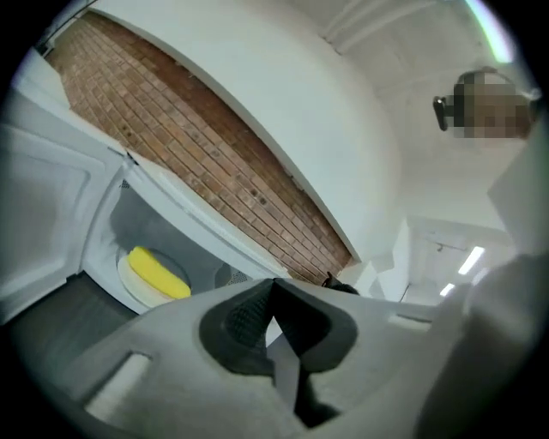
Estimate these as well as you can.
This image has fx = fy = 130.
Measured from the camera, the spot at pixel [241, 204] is 67.7 centimeters away.
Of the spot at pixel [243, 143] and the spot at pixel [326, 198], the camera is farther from the spot at pixel [326, 198].
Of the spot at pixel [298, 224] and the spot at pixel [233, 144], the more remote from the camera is the spot at pixel [298, 224].
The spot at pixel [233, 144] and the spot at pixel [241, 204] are 32.3 centimeters apart.
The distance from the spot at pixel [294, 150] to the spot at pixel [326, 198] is 33.7 centimeters.
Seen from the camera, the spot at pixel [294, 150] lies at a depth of 61.2 centimeters.
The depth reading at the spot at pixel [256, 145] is 65.4 centimeters.
